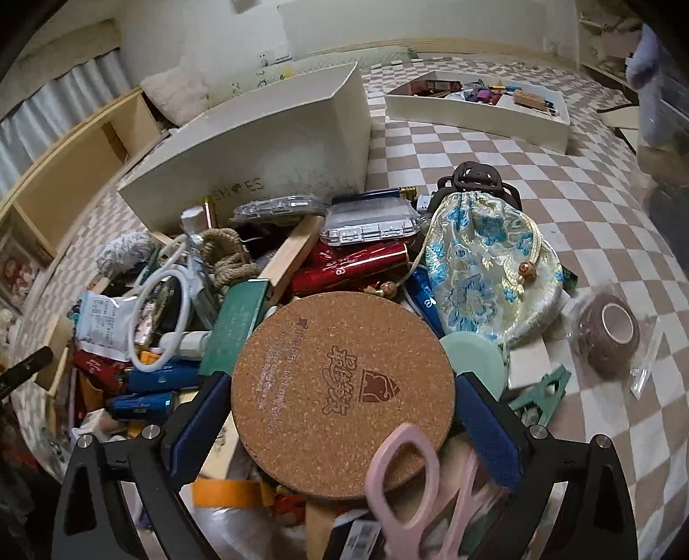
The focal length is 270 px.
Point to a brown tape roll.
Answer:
(606, 334)

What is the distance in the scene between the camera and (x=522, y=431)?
0.202 ft

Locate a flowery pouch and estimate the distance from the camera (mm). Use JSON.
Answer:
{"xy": [487, 268], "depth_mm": 143}

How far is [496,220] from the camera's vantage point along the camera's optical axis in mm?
150

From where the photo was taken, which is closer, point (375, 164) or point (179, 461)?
point (179, 461)

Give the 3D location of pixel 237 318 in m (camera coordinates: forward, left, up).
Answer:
(0.144, 0.060, -0.021)

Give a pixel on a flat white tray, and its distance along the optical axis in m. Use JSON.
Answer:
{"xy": [483, 112], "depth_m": 0.311}

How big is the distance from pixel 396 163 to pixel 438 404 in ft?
0.95

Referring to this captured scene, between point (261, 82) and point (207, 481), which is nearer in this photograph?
point (207, 481)

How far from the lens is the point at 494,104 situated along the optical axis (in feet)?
1.23

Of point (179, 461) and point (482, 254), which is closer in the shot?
point (179, 461)

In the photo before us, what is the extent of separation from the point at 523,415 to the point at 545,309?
58 millimetres

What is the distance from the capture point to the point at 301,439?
0.282 feet

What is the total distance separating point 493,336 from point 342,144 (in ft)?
0.60

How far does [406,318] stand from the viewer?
12.4 cm

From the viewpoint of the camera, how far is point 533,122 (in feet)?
0.88

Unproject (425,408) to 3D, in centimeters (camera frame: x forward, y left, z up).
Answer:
(9.4, -3.2, -4.9)

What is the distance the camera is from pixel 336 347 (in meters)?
0.11

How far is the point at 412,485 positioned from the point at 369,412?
40 millimetres

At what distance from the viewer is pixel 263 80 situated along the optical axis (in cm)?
88.0

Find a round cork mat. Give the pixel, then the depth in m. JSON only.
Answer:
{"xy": [342, 391], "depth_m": 0.099}
